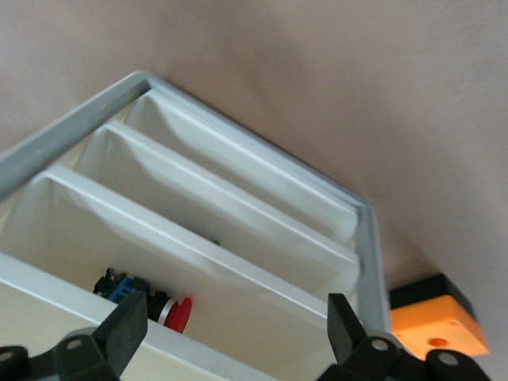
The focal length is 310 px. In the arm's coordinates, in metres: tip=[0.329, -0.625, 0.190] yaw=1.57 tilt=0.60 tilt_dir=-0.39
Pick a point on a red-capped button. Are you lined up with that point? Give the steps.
Red-capped button: at (173, 311)
Where the gripper would land, going straight down: (293, 141)
Gap right in the image ≈ -0.069 m
Gap up in the image ≈ -0.077 m
Image right, in the arm's axes = (cos(yaw), sin(yaw)) = (cos(1.57), sin(1.57)) = (0.001, 1.000)
Image up, in the arm's axes = (-sin(yaw), cos(yaw)) = (-1.000, 0.001)
Move = gap right × image right + gap up × image up = -0.069 × (0.001, 1.000) + (-0.077) × (-1.000, 0.001) = (0.077, -0.069) m
Goal = tip + move = (0.329, -0.625) + (0.077, -0.069) = (0.406, -0.694) m
Length of the move = √(0.077² + (-0.069)²) = 0.103 m
Lined up (within 0.02 m)? 0.103 ≥ 0.02, so no
